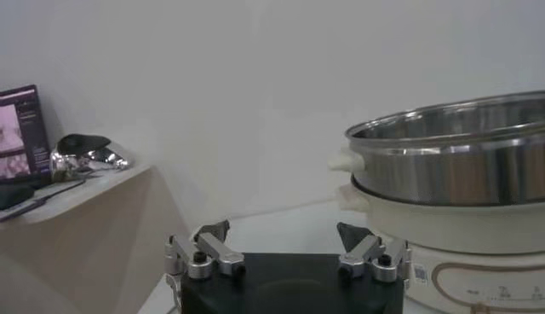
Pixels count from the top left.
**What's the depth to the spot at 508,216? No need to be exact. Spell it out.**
two hundred fifty-nine millimetres

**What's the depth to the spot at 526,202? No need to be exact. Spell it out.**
two hundred fifty millimetres

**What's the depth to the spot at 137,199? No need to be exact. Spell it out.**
eight hundred millimetres

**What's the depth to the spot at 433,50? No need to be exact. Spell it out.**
six hundred eighty-one millimetres

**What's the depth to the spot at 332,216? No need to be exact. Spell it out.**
six hundred sixty-one millimetres

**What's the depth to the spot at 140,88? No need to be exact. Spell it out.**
seven hundred forty-four millimetres

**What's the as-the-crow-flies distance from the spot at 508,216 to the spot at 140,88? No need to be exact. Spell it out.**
seven hundred eighty-seven millimetres

